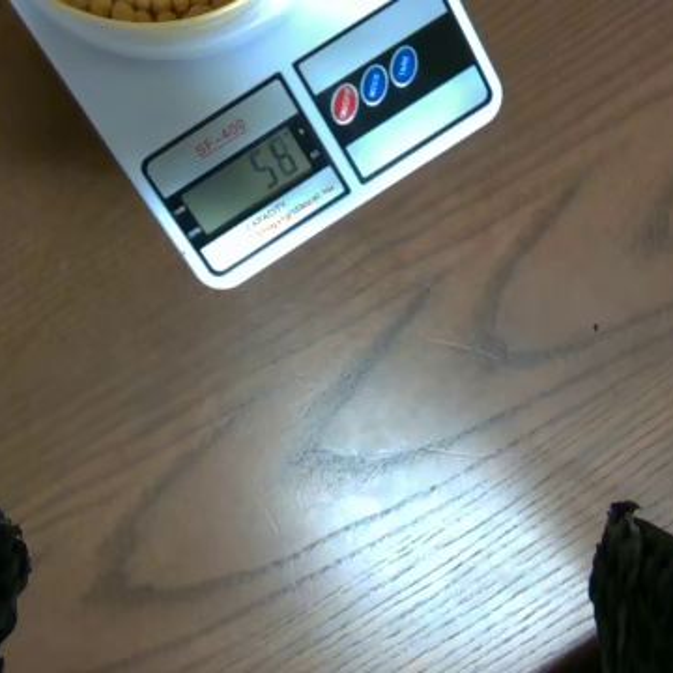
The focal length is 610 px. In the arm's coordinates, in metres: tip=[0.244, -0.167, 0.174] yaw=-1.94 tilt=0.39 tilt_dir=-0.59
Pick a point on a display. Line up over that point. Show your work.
Display: pixel (270, 167)
Spot straight below the gripper: (277, 382)
Error right in the image ≈ -0.003 m
Error up in the image ≈ 0.091 m
Image right, in the arm's axes = (cos(yaw), sin(yaw)) = (cos(-1.94), sin(-1.94)) = (-0.361, -0.933)
Image up, in the arm's axes = (-sin(yaw), cos(yaw)) = (0.933, -0.361)
Move = error right × image right + error up × image up = -0.003 × (-0.361, -0.933) + 0.091 × (0.933, -0.361) = (0.086, -0.030) m
Target = tip + move = (0.244, -0.167) + (0.086, -0.030) = (0.330, -0.197) m
Length of the move = √(0.086² + (-0.030)²) = 0.091 m
Lined up before moving (within 0.02 m)? 0.091 ≥ 0.02, so no
